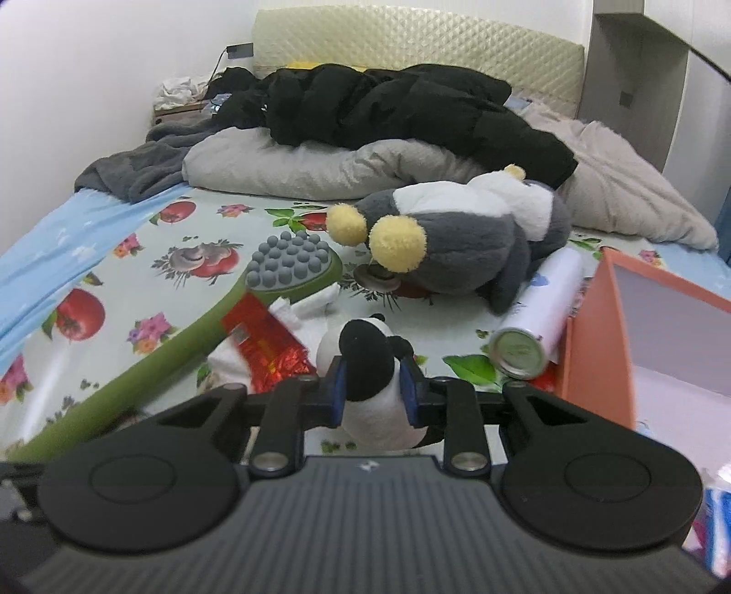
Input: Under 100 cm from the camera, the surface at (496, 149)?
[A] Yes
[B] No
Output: A
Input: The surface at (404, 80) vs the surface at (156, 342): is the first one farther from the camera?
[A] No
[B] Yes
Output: B
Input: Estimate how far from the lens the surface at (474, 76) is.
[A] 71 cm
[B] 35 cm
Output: A
